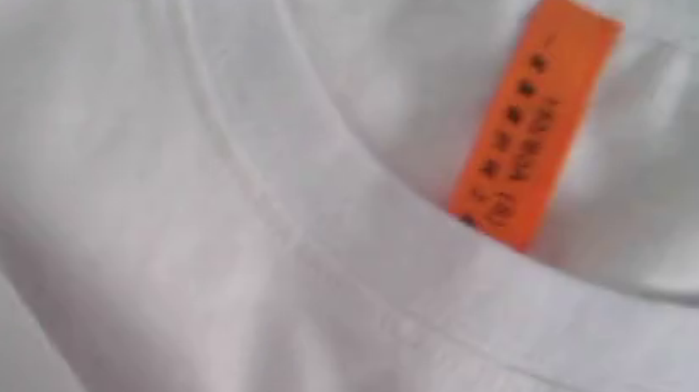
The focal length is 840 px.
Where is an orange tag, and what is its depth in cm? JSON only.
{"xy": [537, 120], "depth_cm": 14.9}
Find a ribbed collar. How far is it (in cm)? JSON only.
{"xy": [421, 258], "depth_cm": 14.8}
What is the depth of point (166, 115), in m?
0.152
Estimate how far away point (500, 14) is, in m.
0.151
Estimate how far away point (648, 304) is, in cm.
14.4
